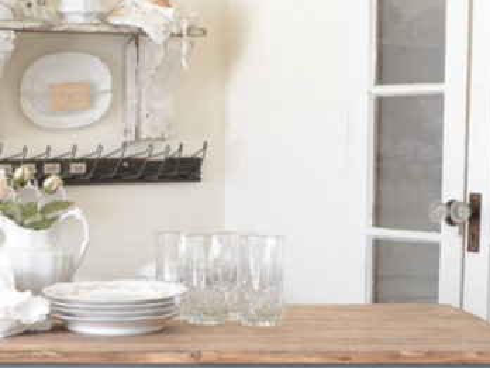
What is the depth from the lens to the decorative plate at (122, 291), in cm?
250.5
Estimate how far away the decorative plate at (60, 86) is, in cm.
414.8
